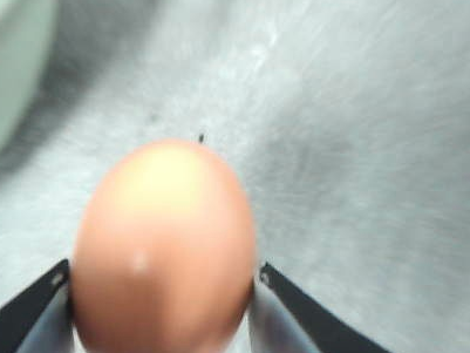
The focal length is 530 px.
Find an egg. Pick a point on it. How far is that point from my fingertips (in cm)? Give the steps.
Where the fingertips would meet: at (161, 272), depth ≈ 13.4 cm
Egg: at (164, 260), depth ≈ 10.3 cm
Forward = object depth − fingertip depth = 10.3 − 13.4 = -3.1 cm
Right of the fingertips ≈ 0.1 cm
Down from the fingertips ≈ -0.8 cm
Straight-line distance = √(forward² + right² + down²) = √((-3.1)² + 0.1² + (-0.8)²) = 3.2 cm
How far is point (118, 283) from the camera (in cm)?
10.4
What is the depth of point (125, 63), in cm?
25.5
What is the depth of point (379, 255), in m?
0.23
